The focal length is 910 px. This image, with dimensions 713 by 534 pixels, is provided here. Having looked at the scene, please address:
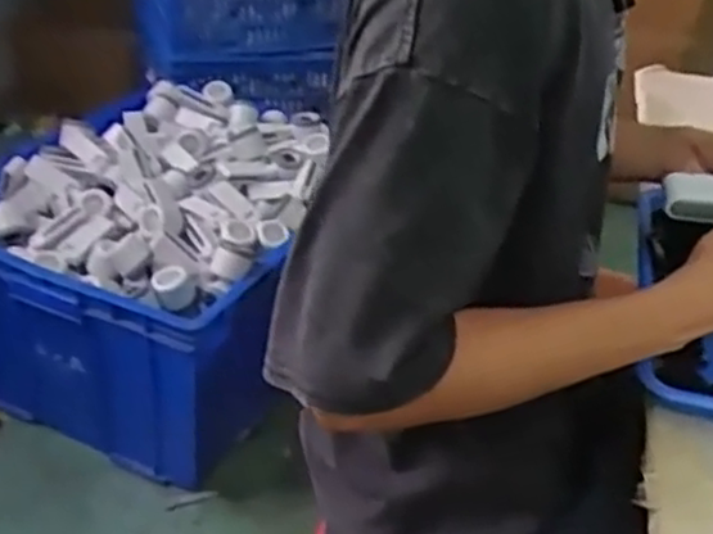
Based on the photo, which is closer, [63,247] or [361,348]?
[361,348]

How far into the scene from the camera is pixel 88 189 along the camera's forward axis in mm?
1527

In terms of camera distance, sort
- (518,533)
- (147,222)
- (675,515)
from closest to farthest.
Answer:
(675,515) < (518,533) < (147,222)

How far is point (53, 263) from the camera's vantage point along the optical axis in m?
1.44

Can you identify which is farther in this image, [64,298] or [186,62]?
[186,62]

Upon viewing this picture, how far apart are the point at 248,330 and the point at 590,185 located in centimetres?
93.8

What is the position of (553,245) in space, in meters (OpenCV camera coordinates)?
(0.135, -0.015, 0.622)

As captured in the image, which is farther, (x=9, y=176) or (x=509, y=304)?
(x=9, y=176)

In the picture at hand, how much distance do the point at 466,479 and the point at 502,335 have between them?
0.21 meters

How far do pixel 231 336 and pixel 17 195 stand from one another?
17.41 inches

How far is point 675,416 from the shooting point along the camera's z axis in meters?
0.66

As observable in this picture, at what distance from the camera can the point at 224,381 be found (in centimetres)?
157.5

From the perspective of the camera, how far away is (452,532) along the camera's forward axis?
2.425 ft

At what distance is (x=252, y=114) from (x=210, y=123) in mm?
82

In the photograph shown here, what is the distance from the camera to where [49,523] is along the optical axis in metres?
1.43

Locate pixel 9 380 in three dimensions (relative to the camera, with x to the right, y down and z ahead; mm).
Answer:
(-587, 193, 1539)

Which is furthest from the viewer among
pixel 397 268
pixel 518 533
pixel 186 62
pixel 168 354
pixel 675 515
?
pixel 186 62

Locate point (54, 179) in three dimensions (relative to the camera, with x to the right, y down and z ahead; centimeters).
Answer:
(-50.9, -14.8, 153.1)

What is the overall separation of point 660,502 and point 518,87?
0.29 m

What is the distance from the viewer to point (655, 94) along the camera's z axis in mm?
1198

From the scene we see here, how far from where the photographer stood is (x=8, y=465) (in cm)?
148.2

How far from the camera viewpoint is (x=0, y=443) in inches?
59.54

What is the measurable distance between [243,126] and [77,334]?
52.6 centimetres
